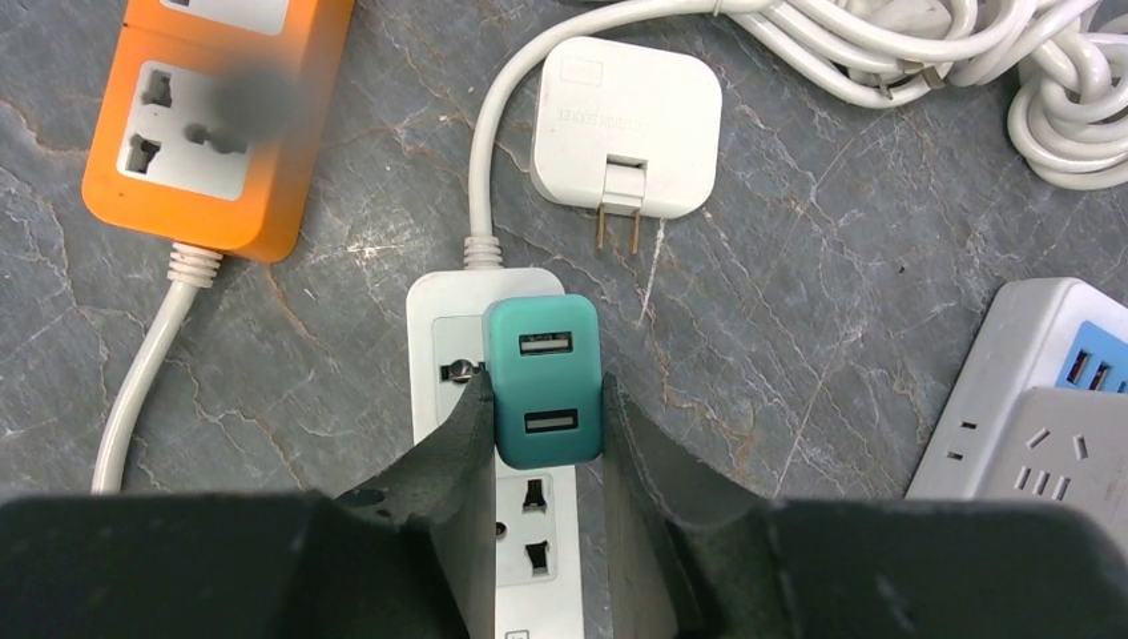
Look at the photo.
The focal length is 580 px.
Measured horizontally, which is nearer the left border of the photo: the orange strip near (200, 120) or the teal plug? Return JSON.
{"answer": "the orange strip"}

Going left to right through the image, is the teal plug the first of the orange strip near (200, 120) and the teal plug you would count? Return JSON.
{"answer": "no"}

